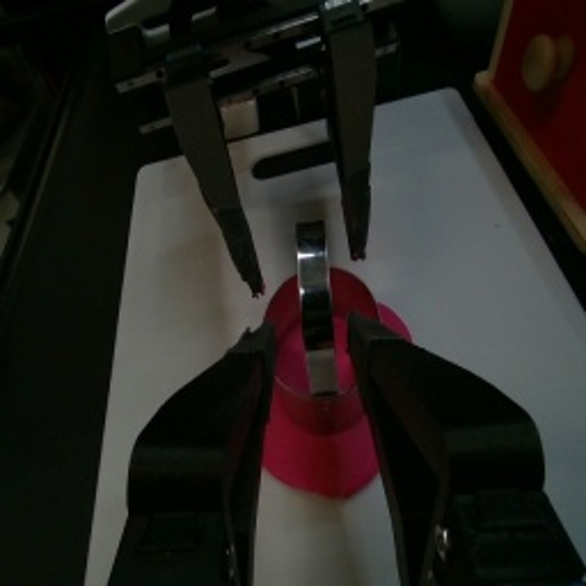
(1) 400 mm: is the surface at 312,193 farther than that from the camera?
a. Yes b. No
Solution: b. No
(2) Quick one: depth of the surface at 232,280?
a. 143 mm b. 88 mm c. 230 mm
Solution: c. 230 mm
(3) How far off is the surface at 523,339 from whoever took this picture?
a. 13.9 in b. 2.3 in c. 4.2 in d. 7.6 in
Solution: d. 7.6 in
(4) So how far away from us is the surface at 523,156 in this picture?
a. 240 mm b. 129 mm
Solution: a. 240 mm
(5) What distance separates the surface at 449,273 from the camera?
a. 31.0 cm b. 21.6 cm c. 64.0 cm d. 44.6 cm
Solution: b. 21.6 cm
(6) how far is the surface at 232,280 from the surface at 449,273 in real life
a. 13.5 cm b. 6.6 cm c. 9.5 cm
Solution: a. 13.5 cm
